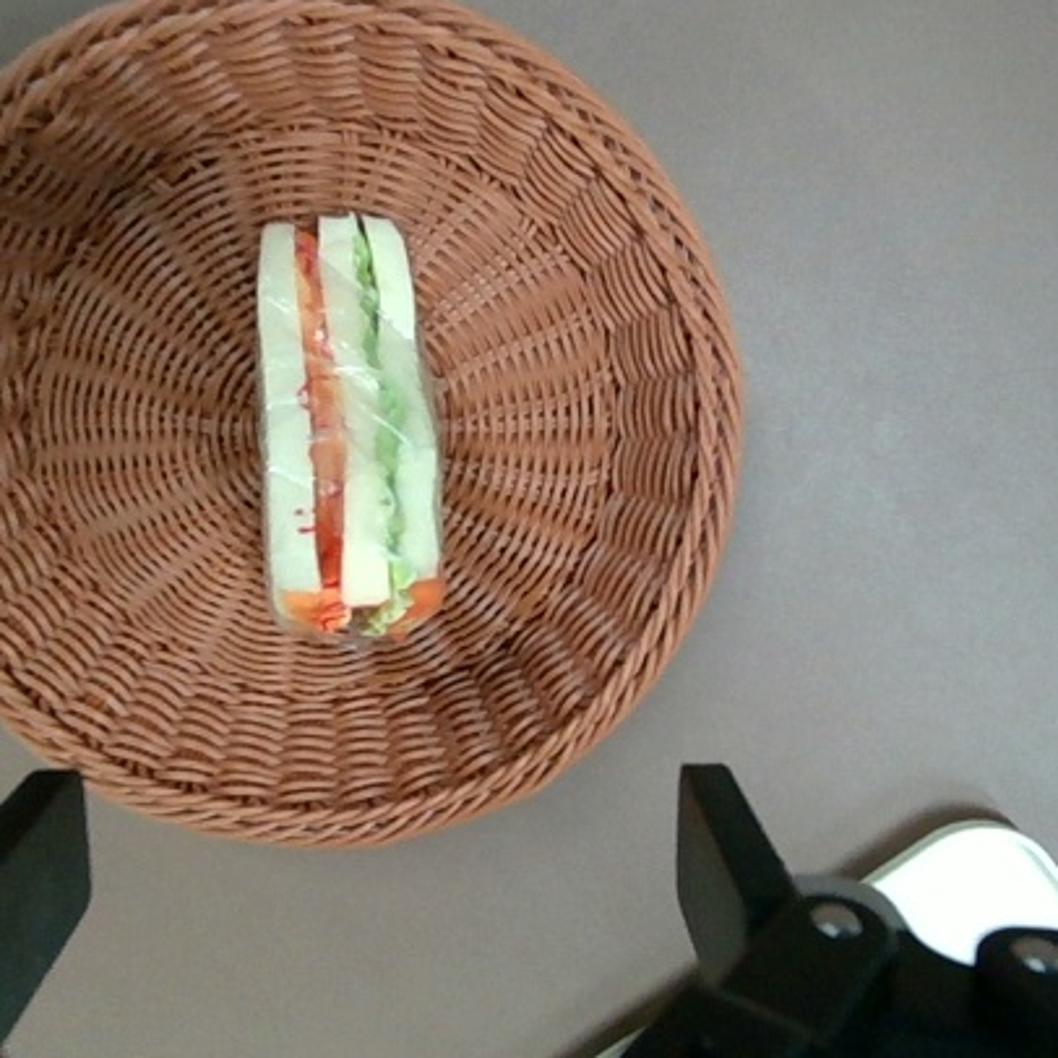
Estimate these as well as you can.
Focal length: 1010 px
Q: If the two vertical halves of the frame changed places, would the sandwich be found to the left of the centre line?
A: No.
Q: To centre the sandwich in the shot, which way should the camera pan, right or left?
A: Left.
